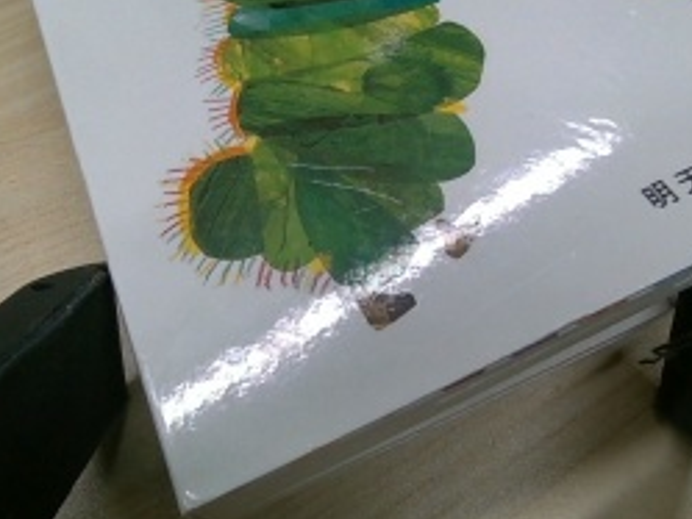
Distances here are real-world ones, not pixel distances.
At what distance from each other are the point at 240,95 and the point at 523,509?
2.99 inches

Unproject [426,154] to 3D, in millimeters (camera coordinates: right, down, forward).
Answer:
(11, -14, 82)

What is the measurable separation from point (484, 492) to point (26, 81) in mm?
125

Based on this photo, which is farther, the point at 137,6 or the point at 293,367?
the point at 137,6

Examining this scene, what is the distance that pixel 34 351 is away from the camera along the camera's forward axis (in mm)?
68

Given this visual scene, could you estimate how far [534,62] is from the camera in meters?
0.09

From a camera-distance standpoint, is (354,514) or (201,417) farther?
(354,514)

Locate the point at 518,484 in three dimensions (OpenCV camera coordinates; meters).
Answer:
(0.027, 0.035, 0.093)

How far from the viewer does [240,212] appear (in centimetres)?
8.1

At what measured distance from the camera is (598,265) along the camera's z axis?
0.07 meters

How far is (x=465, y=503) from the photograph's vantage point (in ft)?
0.30

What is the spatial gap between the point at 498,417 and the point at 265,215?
51 mm

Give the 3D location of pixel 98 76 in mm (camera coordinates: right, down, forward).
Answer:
(-40, -30, 97)

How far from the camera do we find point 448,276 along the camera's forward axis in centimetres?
7.4

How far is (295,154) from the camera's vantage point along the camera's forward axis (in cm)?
8.4

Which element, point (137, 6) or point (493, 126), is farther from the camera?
point (137, 6)

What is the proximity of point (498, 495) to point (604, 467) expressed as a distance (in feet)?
0.06

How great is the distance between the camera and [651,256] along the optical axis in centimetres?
7.4

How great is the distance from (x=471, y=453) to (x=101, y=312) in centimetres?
6.0

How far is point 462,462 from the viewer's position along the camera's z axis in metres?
0.10

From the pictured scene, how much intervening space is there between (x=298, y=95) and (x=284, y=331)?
37 mm
